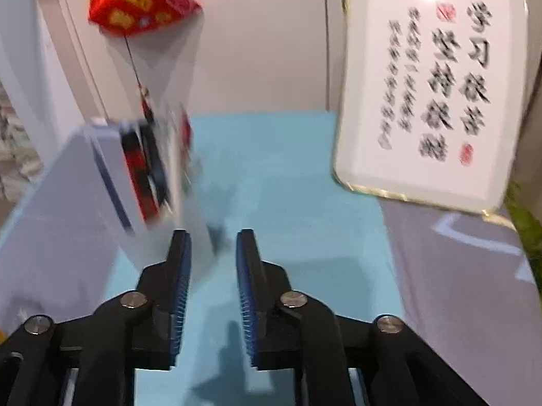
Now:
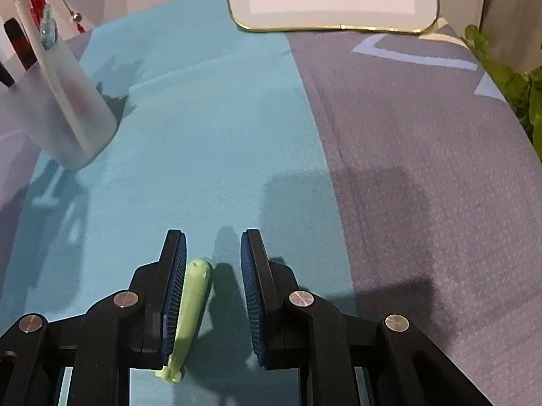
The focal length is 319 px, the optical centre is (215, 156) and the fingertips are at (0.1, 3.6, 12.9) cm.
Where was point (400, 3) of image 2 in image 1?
[477, 189]
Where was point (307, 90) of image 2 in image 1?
[396, 266]
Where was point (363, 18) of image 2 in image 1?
[445, 198]
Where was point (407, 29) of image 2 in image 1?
[475, 210]
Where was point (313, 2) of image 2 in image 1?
[409, 177]
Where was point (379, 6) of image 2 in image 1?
[461, 190]
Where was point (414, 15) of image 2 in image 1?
[485, 200]
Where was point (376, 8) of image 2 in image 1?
[458, 191]
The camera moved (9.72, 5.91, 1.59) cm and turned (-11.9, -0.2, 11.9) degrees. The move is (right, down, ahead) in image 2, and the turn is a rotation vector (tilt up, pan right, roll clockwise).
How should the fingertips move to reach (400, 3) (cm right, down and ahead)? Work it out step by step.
In image 1: (477, 189)
Lens distortion: too large to triangulate
Estimated depth ≈ 20.9 cm
Right of the camera ≈ 15.4 cm
Down from the camera ≈ -12.8 cm
Offset = (right, down, depth) - fingertips = (15.4, -12.8, 20.9) - (0.1, 3.6, 12.9) = (15.3, -16.4, 8.0) cm
Is that point where the fingertips would close? no
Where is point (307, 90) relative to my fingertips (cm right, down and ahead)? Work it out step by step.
In image 1: (396, 266)
Lens distortion: too large to triangulate
Estimated depth ≈ 21.9 cm
Right of the camera ≈ 6.6 cm
Down from the camera ≈ -4.7 cm
Offset = (right, down, depth) - fingertips = (6.6, -4.7, 21.9) - (0.1, 3.6, 12.9) = (6.5, -8.3, 9.0) cm
Is that point where the fingertips would close? no
